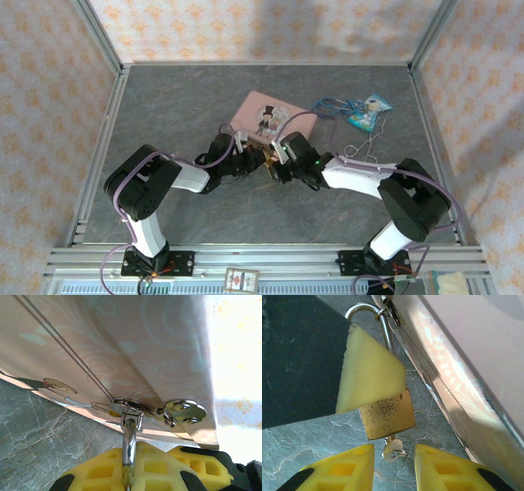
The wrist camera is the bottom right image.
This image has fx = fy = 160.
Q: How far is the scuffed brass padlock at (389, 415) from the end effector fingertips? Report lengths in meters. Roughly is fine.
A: The gap is 0.02 meters.
